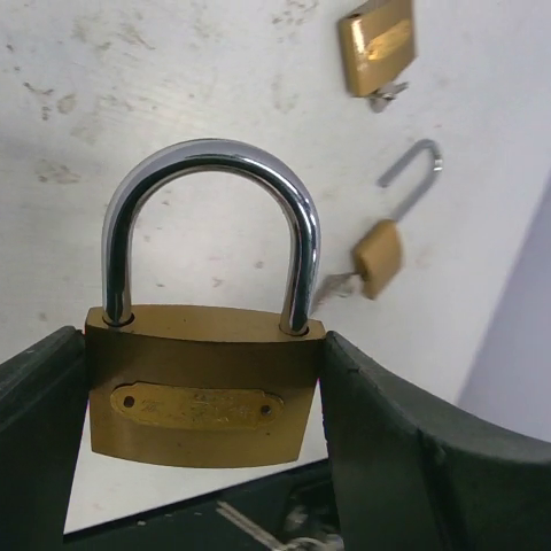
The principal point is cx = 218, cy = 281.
**Question:** Could you estimate the x, y, z coordinates of the brass padlock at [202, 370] relative to the camera? I'd like them in cm, and the axes are x right, y down, z forward.
**Answer:** [-0.5, 2.5, 14.0]

**Question:** Hey, could you tell me where the steel shackle sits relative to the gripper camera? Give me x, y, z in cm, with the axes defined as x right, y down, z forward.
**Answer:** [-0.5, -3.2, 12.8]

